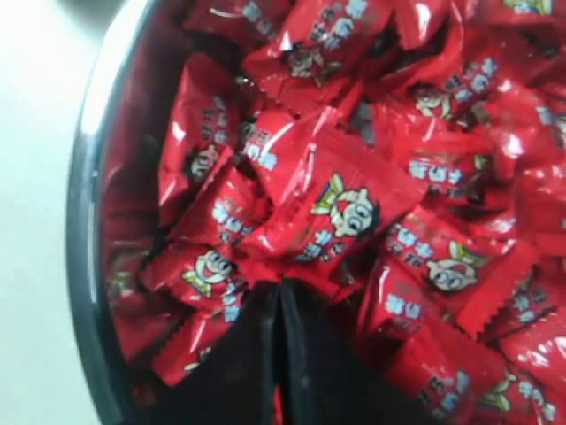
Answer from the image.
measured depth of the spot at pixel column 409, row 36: 11 centimeters
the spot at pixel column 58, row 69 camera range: 15 centimeters
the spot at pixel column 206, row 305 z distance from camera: 12 centimeters
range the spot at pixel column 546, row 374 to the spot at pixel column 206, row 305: 9 centimeters
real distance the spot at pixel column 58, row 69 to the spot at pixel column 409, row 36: 12 centimeters
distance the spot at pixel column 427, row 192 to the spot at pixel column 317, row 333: 5 centimeters
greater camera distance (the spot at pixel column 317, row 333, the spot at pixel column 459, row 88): The spot at pixel column 459, row 88
